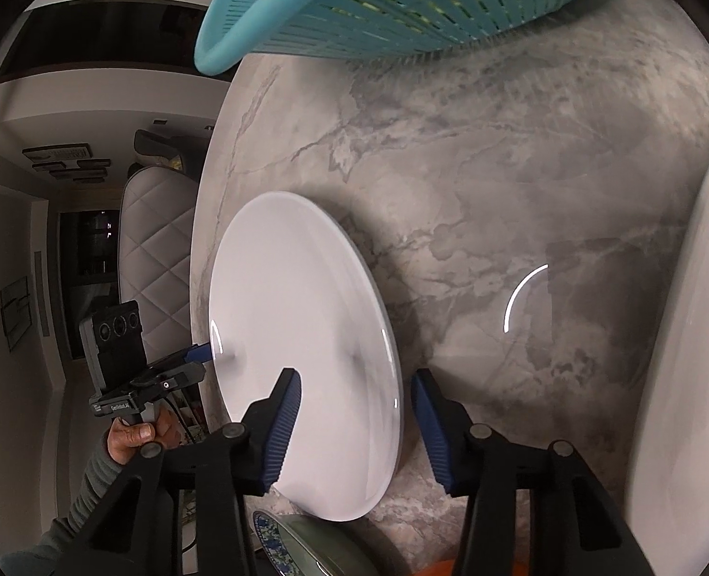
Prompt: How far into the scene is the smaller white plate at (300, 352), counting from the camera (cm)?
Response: 17.9 centimetres

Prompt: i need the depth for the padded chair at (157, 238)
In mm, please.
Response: 556 millimetres

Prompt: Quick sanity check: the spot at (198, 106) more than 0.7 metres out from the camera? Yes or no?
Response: yes

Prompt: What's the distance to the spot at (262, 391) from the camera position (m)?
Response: 0.224 metres

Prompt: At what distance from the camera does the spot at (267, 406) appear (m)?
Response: 0.091 metres

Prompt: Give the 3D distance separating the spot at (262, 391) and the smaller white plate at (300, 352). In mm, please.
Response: 77 millimetres

